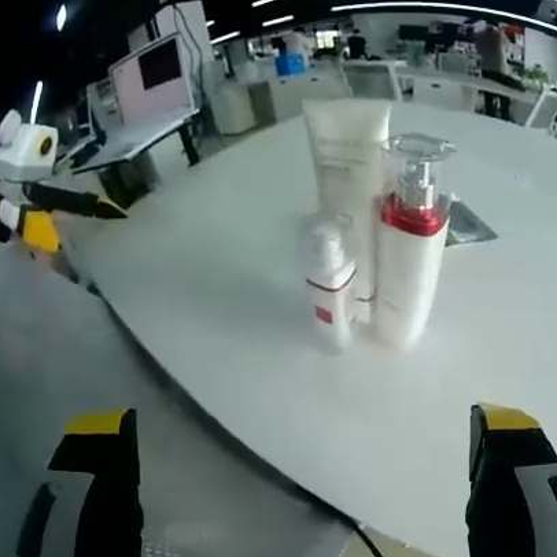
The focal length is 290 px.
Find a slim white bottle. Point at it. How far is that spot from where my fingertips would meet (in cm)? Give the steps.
Where the fingertips would meet: at (326, 403), depth ≈ 12.8 cm
Slim white bottle: at (331, 266), depth ≈ 17.8 cm
Forward = object depth - fingertip depth = 17.8 - 12.8 = 5.0 cm
Right of the fingertips ≈ 0.7 cm
Down from the fingertips ≈ -6.6 cm
Straight-line distance = √(forward² + right² + down²) = √(5.0² + 0.7² + (-6.6)²) = 8.3 cm
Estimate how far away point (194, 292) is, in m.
0.331
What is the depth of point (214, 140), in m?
3.582
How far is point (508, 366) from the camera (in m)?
0.200
